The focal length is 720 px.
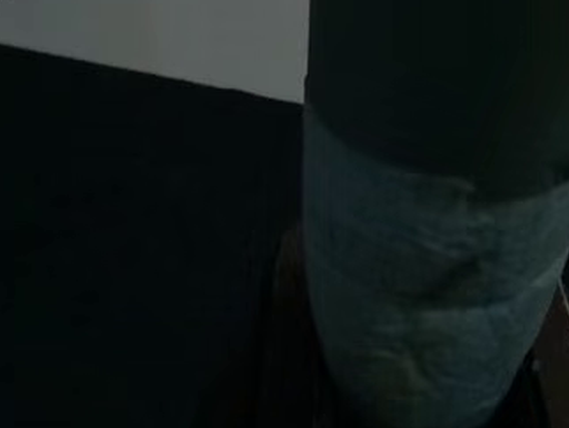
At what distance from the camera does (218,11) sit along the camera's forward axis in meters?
0.892

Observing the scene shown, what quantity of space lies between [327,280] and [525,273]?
0.057ft

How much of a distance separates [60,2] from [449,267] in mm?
916

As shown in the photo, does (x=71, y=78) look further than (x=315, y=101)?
Yes

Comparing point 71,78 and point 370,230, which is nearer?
point 370,230

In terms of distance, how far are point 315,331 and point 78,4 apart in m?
0.897

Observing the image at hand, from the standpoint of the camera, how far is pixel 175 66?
851 mm

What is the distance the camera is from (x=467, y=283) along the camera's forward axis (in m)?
0.059

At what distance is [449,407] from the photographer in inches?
2.68

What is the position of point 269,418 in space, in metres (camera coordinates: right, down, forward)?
(-0.001, 0.018, 0.064)

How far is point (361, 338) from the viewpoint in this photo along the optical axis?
66 millimetres

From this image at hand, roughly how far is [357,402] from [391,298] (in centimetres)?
1.5

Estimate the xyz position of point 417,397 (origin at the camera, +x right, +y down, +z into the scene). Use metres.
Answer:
(0.013, 0.017, 0.067)

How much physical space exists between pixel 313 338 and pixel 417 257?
1.7 centimetres

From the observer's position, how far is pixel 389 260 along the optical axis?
5.9 cm

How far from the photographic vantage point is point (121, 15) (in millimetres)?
882

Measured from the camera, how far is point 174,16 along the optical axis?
884 millimetres

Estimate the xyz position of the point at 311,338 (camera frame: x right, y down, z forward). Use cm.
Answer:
(0.3, 1.2, 7.0)

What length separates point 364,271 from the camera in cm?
6.1
